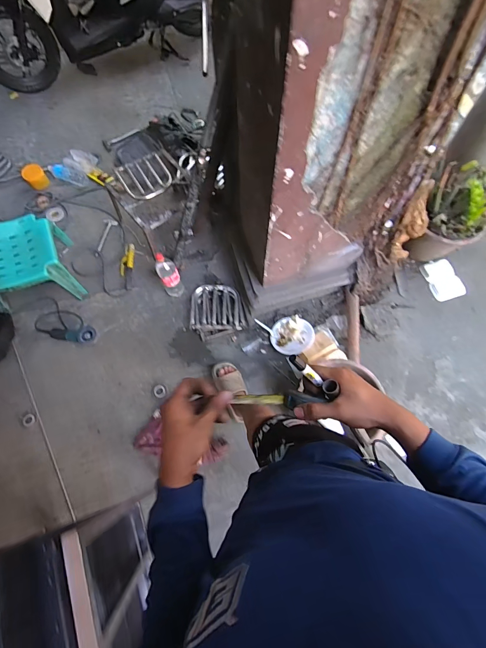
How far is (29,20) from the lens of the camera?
1951 millimetres

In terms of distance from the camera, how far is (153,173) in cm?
168.5

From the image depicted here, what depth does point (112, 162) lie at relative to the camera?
2.083 metres

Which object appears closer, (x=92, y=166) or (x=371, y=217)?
(x=371, y=217)

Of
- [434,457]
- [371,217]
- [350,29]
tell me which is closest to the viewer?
[434,457]

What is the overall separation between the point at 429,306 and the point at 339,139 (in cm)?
122.6

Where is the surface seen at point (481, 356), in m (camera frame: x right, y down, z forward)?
(1.231, 0.167, 1.653)

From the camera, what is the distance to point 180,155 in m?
2.012

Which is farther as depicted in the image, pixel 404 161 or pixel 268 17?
pixel 404 161

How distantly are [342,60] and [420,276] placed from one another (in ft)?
4.478

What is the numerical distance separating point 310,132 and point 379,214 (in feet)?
2.179

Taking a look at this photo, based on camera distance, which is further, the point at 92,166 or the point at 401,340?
the point at 92,166

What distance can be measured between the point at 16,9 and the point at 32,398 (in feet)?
7.354

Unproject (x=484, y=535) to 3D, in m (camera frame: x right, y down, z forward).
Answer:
(0.168, 0.147, 0.222)

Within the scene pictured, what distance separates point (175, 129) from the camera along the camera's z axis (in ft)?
6.843

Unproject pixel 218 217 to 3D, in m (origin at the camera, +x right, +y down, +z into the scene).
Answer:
(-0.150, -0.641, 1.922)

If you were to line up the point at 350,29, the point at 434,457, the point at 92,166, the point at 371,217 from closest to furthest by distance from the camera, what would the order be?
the point at 434,457, the point at 350,29, the point at 371,217, the point at 92,166

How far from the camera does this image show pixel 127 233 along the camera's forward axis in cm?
189.2

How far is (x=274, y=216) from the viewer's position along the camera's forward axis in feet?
3.523

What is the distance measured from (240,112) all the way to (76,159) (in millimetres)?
1404

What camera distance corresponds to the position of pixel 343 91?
74.3cm

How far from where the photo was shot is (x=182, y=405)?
44.3 centimetres

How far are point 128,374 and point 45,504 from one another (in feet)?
2.103
